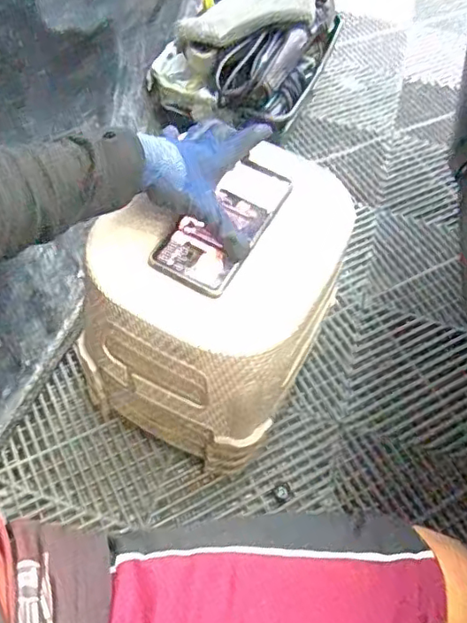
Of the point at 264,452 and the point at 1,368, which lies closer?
the point at 1,368

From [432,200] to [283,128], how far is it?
279mm

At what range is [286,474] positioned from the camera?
0.75 meters

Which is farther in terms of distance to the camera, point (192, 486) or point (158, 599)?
point (192, 486)

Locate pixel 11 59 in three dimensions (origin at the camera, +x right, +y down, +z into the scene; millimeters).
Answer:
(-210, -237, 534)

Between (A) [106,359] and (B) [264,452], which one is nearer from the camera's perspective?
(A) [106,359]

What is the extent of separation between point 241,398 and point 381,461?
0.28 meters

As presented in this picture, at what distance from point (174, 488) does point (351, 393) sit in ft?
0.88

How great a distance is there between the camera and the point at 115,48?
71.1 cm

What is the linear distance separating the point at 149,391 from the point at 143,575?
0.26 meters

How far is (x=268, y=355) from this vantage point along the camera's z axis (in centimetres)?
53.7

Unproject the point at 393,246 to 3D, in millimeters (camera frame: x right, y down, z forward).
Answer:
(254, -105, 948)

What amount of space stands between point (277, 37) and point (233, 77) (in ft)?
0.29

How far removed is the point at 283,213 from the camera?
591 millimetres

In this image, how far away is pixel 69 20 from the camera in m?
0.58

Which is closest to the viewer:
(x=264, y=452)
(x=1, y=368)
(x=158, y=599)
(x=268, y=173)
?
(x=158, y=599)

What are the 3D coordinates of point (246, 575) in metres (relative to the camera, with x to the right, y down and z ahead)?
(0.008, 0.171, 0.400)

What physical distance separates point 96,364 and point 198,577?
321 millimetres

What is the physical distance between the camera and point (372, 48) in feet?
3.93

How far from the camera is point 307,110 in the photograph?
1.07 m

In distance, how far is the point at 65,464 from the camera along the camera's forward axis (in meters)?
0.73

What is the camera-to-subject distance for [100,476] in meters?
0.73

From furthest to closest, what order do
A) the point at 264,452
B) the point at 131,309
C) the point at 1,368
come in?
the point at 264,452
the point at 1,368
the point at 131,309
